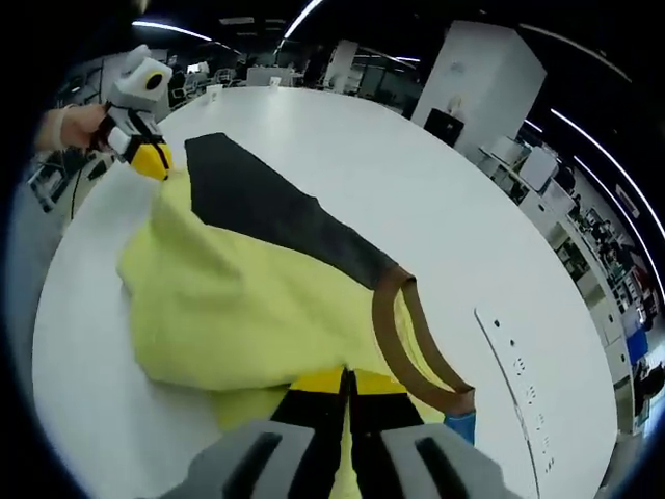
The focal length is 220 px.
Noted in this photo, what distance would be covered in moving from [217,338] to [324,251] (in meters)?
0.12

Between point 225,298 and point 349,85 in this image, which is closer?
point 225,298

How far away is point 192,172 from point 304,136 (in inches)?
9.87

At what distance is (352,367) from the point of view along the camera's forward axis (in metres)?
0.14

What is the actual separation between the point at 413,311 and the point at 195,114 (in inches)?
30.31

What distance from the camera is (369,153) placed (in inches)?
16.29

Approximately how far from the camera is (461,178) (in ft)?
1.63

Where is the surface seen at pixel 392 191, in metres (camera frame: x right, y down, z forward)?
(0.076, -0.114, 0.323)

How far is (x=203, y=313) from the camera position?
0.11 metres

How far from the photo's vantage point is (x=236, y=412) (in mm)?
93

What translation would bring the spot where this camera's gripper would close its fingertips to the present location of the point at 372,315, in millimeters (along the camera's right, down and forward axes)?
(11, -17, 38)

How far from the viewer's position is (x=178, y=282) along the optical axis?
122 millimetres

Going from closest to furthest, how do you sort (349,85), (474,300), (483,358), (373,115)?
(483,358) → (474,300) → (373,115) → (349,85)

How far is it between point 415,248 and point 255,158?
0.889ft

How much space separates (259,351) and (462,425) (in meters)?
0.16

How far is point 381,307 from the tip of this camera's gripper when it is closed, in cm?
5.4

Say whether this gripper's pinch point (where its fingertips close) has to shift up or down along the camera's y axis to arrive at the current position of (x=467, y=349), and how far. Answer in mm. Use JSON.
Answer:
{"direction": "down", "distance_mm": 25}

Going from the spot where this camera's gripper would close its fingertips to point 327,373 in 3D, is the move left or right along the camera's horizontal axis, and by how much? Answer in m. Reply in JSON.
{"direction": "left", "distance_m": 0.019}

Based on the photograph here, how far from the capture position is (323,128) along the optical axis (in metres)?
0.47

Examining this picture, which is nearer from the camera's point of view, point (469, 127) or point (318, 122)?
point (318, 122)

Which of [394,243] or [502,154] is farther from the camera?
[502,154]

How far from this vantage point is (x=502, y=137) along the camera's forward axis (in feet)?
4.88

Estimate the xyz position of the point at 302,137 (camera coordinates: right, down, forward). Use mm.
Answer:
(-85, -266, 398)

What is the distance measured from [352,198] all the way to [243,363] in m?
0.24

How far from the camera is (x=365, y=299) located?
0.570ft

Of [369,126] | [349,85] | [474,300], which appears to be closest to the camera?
[474,300]

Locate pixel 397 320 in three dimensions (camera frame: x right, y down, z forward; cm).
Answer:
(4.3, 4.4, 16.9)
